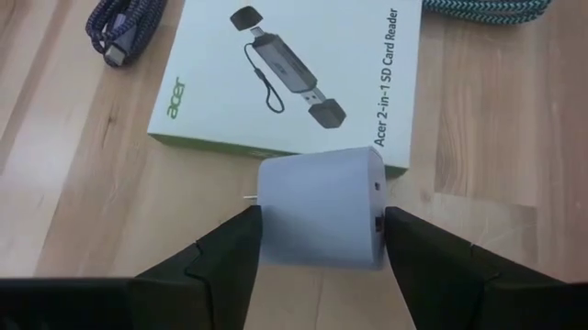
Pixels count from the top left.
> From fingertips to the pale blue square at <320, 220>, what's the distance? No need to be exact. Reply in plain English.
1 centimetre.
